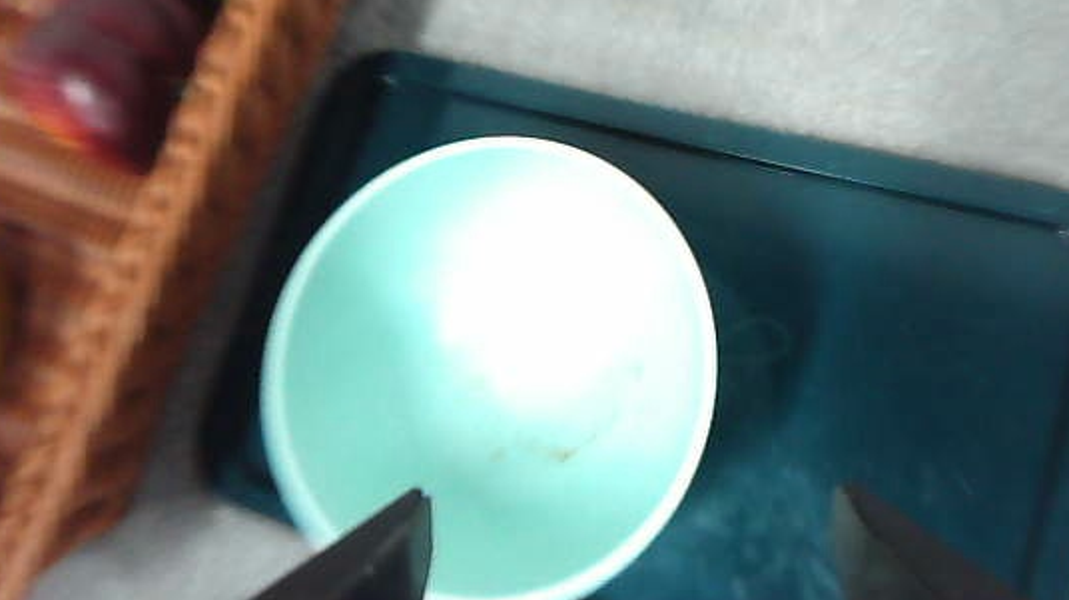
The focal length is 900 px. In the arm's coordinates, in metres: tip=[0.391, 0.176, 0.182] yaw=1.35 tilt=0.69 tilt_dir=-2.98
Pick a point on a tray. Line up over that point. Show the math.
Tray: pixel (928, 321)
Going straight down, the gripper lands at: (777, 532)
Offset right in the picture: about 0.045 m
Offset up in the picture: about 0.058 m
Picture right, in the arm's axes = (cos(yaw), sin(yaw)) = (cos(1.35), sin(1.35)) = (0.219, 0.976)
Picture up, in the arm's axes = (-sin(yaw), cos(yaw)) = (-0.976, 0.219)
Move = offset right * picture right + offset up * picture up = 0.045 * (0.219, 0.976) + 0.058 * (-0.976, 0.219) = (-0.047, 0.057) m
Goal = tip + move = (0.391, 0.176) + (-0.047, 0.057) = (0.344, 0.233) m
Length of the move = sqrt((-0.047)^2 + 0.057^2) = 0.074 m
Already lined up (within 0.02 m)? 0.074 >= 0.02, so no
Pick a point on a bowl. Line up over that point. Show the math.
Bowl: pixel (489, 337)
Going straight down, the gripper lands at: (777, 532)
Offset right in the picture: about -0.088 m
Offset up in the picture: about 0.059 m
Picture right, in the arm's axes = (cos(yaw), sin(yaw)) = (cos(1.35), sin(1.35)) = (0.219, 0.976)
Picture up, in the arm's axes = (-sin(yaw), cos(yaw)) = (-0.976, 0.219)
Move = offset right * picture right + offset up * picture up = -0.088 * (0.219, 0.976) + 0.059 * (-0.976, 0.219) = (-0.077, -0.073) m
Goal = tip + move = (0.391, 0.176) + (-0.077, -0.073) = (0.314, 0.103) m
Length of the move = sqrt((-0.077)^2 + (-0.073)^2) = 0.106 m
Already lined up (within 0.02 m)? 0.106 >= 0.02, so no
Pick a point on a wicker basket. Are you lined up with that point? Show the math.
Wicker basket: pixel (104, 317)
Going straight down, the gripper lands at: (777, 532)
Offset right in the picture: about -0.178 m
Offset up in the picture: about 0.056 m
Picture right, in the arm's axes = (cos(yaw), sin(yaw)) = (cos(1.35), sin(1.35)) = (0.219, 0.976)
Picture up, in the arm's axes = (-sin(yaw), cos(yaw)) = (-0.976, 0.219)
Move = offset right * picture right + offset up * picture up = -0.178 * (0.219, 0.976) + 0.056 * (-0.976, 0.219) = (-0.094, -0.161) m
Goal = tip + move = (0.391, 0.176) + (-0.094, -0.161) = (0.297, 0.015) m
Length of the move = sqrt((-0.094)^2 + (-0.161)^2) = 0.186 m
Lined up (within 0.02 m)? 0.186 >= 0.02, so no
